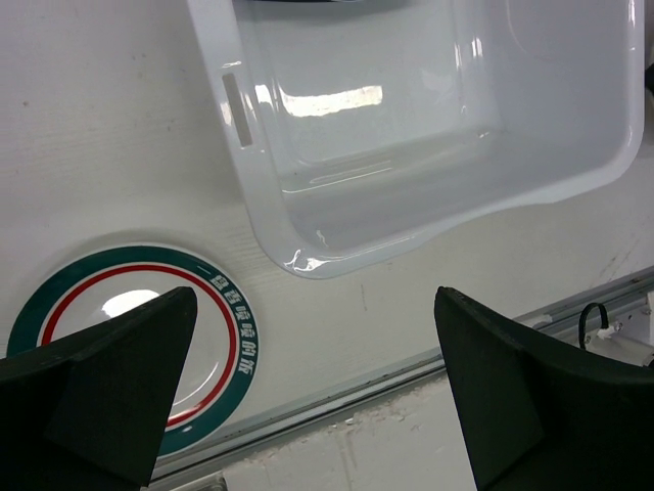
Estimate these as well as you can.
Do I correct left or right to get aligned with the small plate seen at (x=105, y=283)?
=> left
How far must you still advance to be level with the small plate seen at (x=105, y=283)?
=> 0.105 metres
